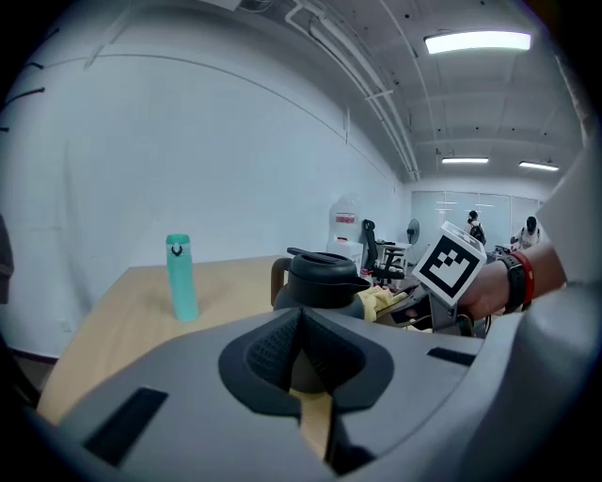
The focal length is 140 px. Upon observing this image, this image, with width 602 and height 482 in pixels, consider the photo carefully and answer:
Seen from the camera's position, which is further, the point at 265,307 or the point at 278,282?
the point at 265,307

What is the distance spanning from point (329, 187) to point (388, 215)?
227.0 centimetres

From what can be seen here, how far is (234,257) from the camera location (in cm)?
94.0

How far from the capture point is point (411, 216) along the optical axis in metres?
4.181

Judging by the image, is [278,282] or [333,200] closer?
[278,282]

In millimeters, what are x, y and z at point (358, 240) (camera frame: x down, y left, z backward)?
(20, -867, -2129)

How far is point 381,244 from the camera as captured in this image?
7.935 feet

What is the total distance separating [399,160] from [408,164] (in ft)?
2.763

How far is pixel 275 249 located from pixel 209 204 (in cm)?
59.8

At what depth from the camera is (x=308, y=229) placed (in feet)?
4.552

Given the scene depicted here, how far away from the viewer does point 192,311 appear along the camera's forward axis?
31.0 centimetres

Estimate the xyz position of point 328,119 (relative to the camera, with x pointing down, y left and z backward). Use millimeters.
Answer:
(-1484, -320, -1447)

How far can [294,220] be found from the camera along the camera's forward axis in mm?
1267

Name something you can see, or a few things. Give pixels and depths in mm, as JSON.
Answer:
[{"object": "kettle", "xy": [317, 283], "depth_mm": 164}, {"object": "cloth", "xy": [381, 300], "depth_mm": 209}]

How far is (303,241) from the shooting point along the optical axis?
1.360m

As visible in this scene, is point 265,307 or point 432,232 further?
point 432,232

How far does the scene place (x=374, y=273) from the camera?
202.2 centimetres

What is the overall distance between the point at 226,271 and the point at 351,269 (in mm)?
723
